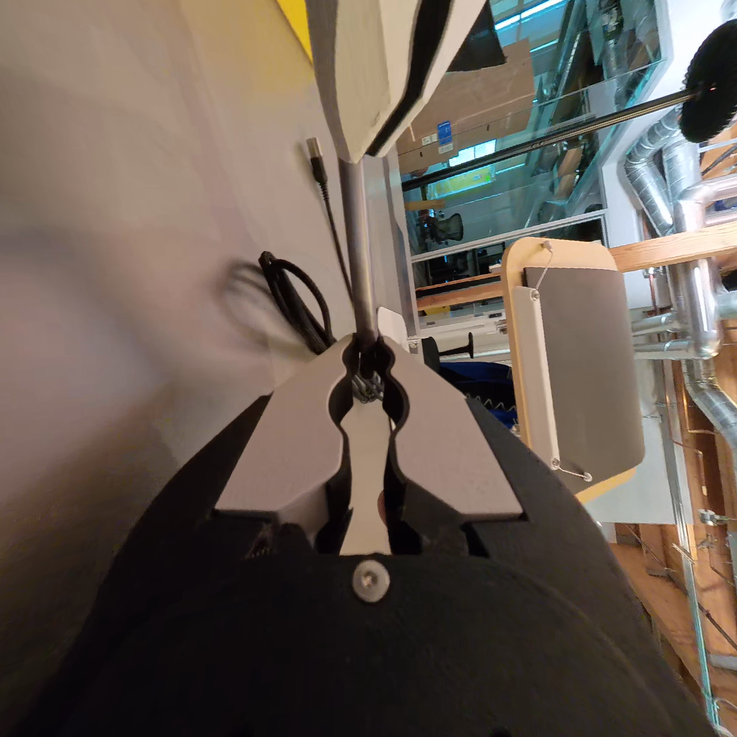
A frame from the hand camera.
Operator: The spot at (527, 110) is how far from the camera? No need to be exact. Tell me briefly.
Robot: Around 3.14 metres.
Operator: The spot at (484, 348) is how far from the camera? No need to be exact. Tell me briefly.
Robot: Around 4.37 metres.
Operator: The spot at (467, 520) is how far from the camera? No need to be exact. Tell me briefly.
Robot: Around 0.06 metres.
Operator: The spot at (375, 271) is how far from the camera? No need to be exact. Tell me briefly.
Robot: Around 0.41 metres.
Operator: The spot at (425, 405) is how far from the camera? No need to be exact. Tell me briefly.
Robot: Around 0.09 metres.
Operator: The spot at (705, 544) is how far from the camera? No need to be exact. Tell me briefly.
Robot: Around 2.96 metres.
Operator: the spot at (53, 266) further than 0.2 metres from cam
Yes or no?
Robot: No
